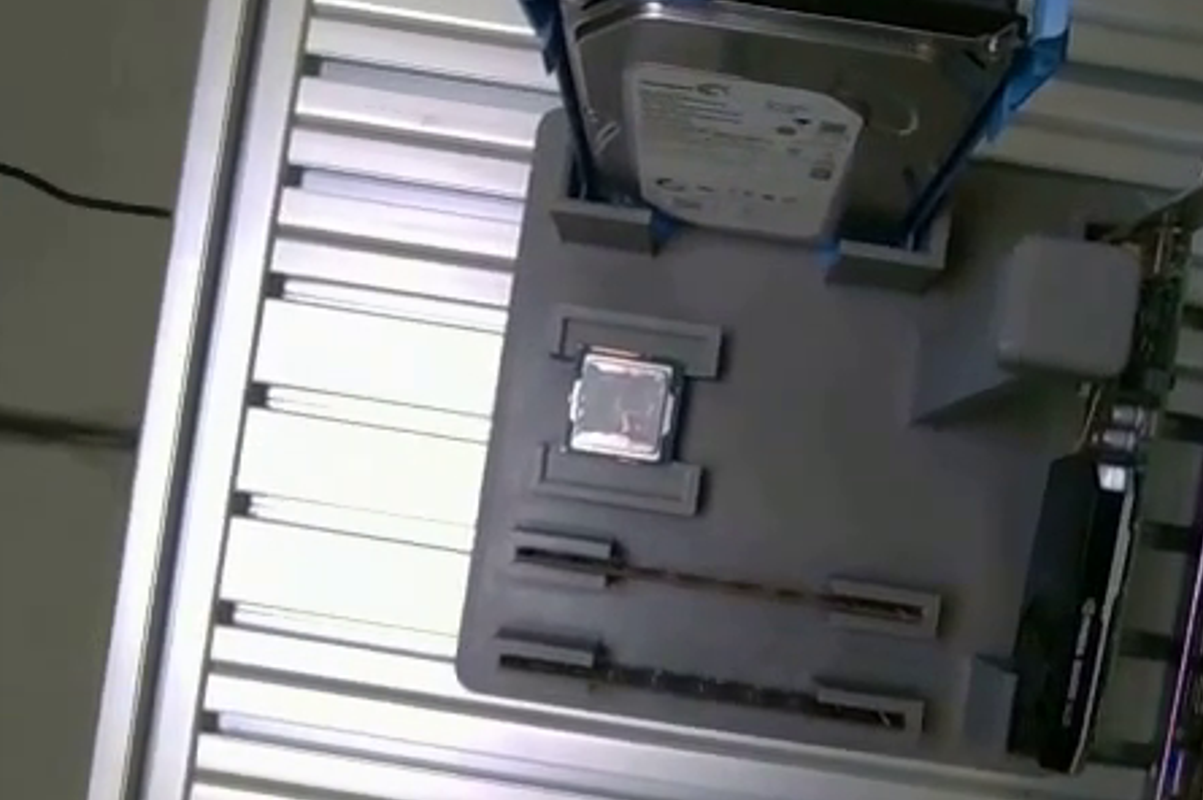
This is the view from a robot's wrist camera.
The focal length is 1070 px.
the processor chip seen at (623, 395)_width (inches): 1.4
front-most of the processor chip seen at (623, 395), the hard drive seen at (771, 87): hard drive
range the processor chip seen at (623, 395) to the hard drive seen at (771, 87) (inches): 5.1
